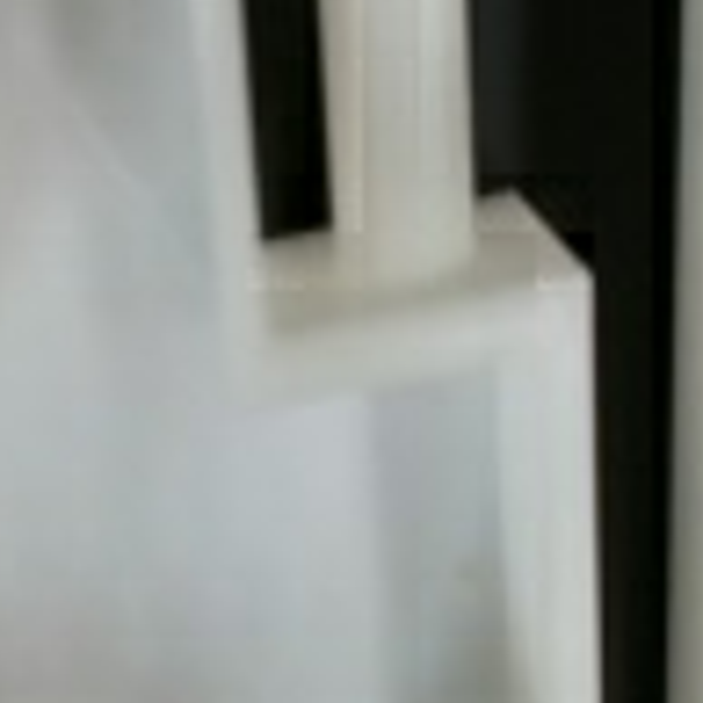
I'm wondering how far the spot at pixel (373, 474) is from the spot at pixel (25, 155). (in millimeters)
48 millimeters
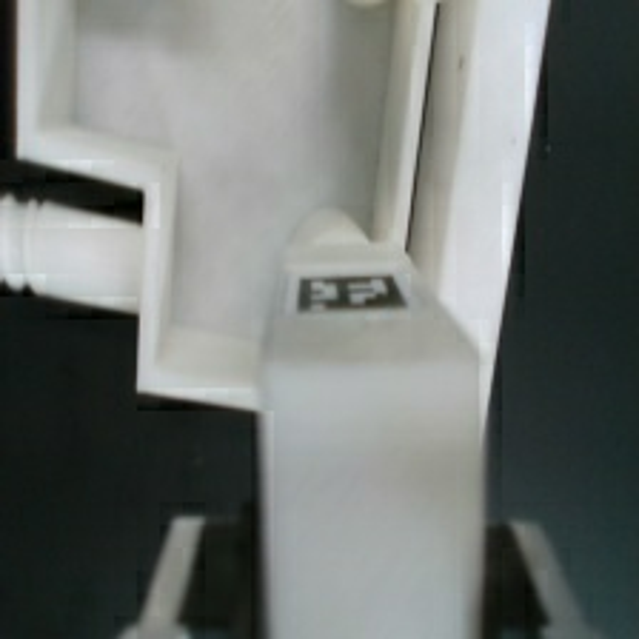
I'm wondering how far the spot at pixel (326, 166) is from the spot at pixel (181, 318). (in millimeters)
55 millimeters
